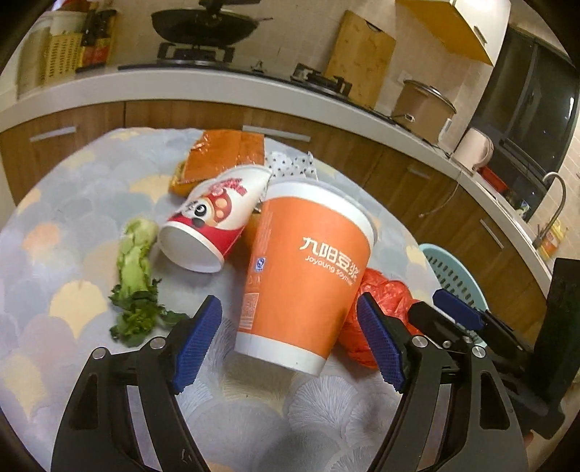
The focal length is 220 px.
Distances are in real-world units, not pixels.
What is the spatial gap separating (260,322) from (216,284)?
7.1 cm

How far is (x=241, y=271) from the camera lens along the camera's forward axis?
0.176 metres

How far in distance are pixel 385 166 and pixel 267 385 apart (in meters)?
0.598

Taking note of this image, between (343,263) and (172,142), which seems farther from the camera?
(172,142)

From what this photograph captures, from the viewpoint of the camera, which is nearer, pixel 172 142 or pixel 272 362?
pixel 272 362

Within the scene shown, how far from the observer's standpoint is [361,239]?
146mm

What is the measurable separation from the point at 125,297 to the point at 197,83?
338 millimetres

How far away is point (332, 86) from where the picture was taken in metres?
0.583

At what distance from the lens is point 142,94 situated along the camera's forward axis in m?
0.247

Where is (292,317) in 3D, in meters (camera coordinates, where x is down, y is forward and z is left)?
(0.038, 0.104, -0.001)

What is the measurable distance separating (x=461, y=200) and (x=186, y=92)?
934 mm

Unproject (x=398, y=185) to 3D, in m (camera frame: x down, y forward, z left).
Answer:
(-0.175, 0.636, -0.343)

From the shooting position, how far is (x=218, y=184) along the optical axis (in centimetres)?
14.5

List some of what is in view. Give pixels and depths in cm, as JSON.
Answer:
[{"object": "large orange paper cup", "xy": [308, 276], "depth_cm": 11.7}, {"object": "red-and-white cup", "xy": [214, 226], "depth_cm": 12.9}]

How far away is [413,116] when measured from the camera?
71.0 cm

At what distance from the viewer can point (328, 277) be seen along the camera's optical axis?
0.393 feet

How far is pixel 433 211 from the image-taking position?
79.8 centimetres

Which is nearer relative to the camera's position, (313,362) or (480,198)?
(313,362)
